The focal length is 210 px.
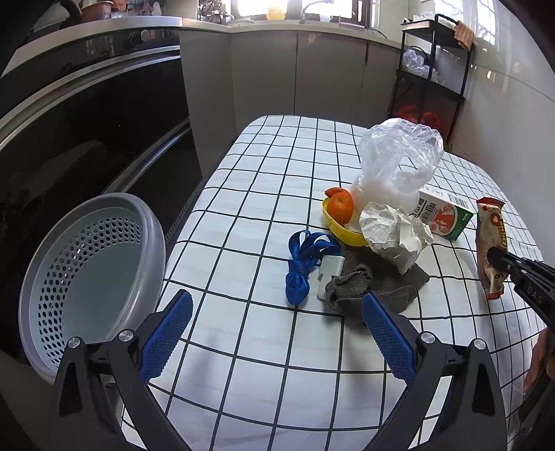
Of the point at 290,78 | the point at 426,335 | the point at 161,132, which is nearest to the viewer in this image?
the point at 426,335

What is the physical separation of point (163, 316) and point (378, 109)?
126.6 centimetres

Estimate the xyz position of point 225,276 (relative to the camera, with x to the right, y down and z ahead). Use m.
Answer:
(-0.047, 0.039, 0.184)

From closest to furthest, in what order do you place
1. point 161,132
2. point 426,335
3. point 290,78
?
point 426,335 < point 161,132 < point 290,78

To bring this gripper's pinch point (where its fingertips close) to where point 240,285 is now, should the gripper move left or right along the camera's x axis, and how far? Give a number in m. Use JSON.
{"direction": "left", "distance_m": 0.032}

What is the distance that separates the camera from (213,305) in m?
0.165

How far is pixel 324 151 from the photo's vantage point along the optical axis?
0.347 m

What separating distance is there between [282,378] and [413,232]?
145 mm

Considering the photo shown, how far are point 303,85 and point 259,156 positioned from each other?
2.978 feet

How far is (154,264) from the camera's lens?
16.9 centimetres

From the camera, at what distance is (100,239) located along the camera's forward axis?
0.266 metres

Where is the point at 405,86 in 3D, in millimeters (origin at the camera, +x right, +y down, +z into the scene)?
(674, -771, 771)

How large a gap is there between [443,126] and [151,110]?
108.7 cm

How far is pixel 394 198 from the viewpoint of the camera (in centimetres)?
16.7

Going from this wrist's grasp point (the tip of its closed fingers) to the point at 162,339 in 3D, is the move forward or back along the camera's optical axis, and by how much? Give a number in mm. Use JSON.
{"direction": "back", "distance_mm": 57}

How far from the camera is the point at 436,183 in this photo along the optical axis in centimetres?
30.1

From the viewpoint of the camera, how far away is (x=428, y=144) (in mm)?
132

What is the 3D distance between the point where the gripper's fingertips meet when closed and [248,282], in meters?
0.057

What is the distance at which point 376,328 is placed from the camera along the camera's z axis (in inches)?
3.58

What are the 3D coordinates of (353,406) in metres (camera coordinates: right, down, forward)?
(0.055, 0.126, 0.108)

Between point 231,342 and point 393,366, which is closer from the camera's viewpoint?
point 393,366

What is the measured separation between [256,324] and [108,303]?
343 mm

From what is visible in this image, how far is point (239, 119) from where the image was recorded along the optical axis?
1132 millimetres

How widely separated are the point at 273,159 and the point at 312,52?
0.935 meters

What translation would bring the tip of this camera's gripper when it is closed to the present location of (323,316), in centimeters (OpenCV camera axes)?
(3.8, 3.3, 3.0)

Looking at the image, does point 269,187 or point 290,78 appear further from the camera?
point 290,78
